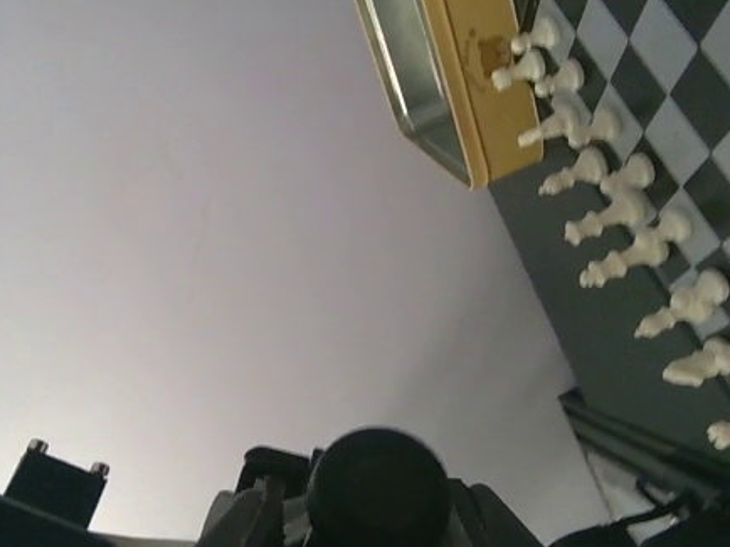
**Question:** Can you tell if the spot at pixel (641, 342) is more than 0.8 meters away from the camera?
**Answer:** nope

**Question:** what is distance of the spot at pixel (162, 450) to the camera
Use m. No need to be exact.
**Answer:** approximately 0.69 meters

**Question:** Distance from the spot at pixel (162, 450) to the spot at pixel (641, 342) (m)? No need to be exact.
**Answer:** approximately 0.49 meters

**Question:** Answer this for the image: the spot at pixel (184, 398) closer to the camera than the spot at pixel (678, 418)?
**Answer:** nope

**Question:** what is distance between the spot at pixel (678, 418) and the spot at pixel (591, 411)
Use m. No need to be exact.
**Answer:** approximately 0.19 meters

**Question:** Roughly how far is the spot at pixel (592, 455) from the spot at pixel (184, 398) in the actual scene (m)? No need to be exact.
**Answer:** approximately 0.43 meters

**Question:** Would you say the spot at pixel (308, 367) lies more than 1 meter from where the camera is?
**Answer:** nope

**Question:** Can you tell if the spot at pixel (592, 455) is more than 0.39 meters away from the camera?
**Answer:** yep

